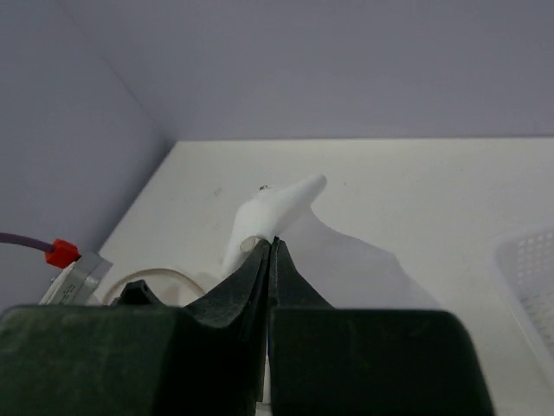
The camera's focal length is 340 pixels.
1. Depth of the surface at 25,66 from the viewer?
Around 0.690 m.
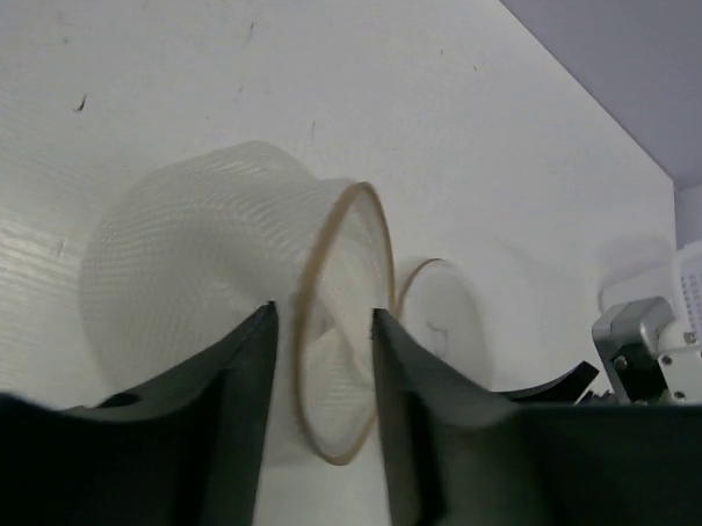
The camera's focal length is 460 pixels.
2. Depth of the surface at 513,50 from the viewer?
Around 0.566 m.
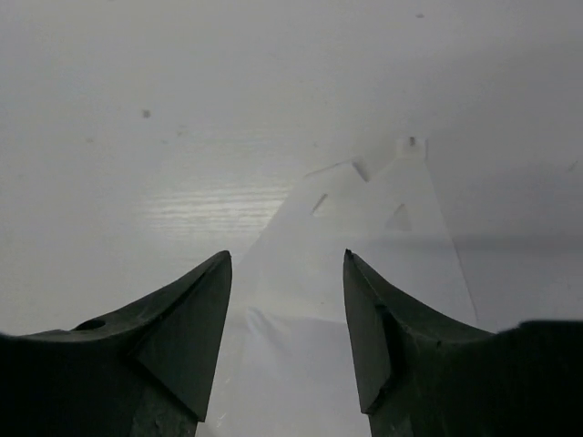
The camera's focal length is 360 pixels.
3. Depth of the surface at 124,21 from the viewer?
Around 0.280 m.
